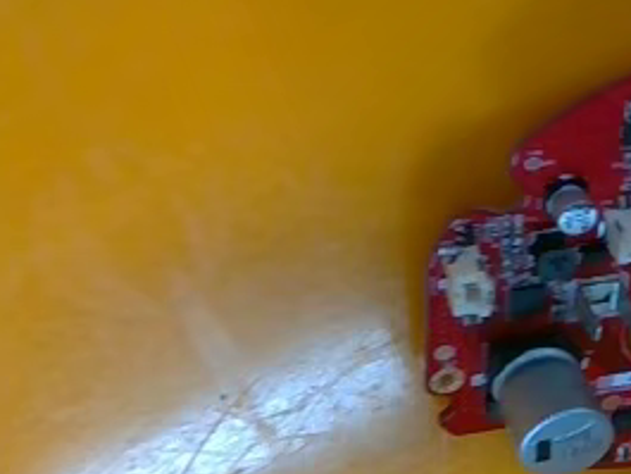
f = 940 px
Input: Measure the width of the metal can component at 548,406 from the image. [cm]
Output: It's about 1.5 centimeters across.
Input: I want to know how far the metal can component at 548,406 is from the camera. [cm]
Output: About 15.1 centimeters.
